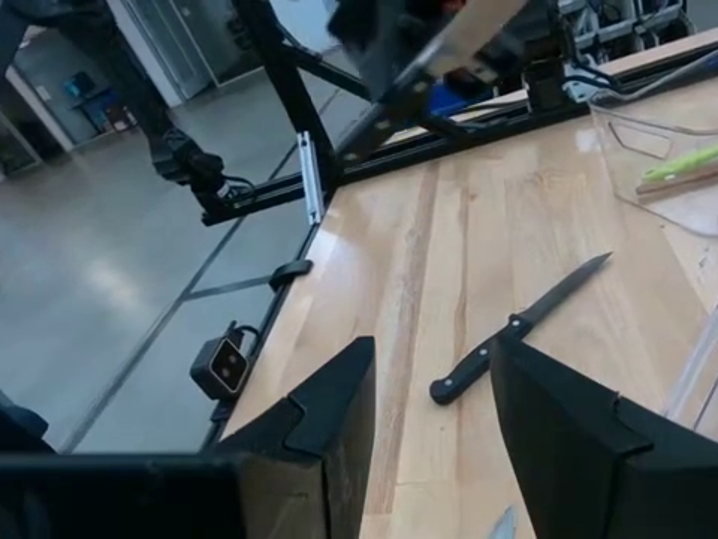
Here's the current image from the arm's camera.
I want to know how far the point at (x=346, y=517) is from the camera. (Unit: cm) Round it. About 7 centimetres.
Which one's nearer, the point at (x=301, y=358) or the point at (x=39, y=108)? The point at (x=301, y=358).
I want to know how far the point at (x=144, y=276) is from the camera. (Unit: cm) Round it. About 321 centimetres.
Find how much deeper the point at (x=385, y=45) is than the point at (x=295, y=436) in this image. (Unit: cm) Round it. About 22 centimetres.
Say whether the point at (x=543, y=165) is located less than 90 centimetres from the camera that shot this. Yes.
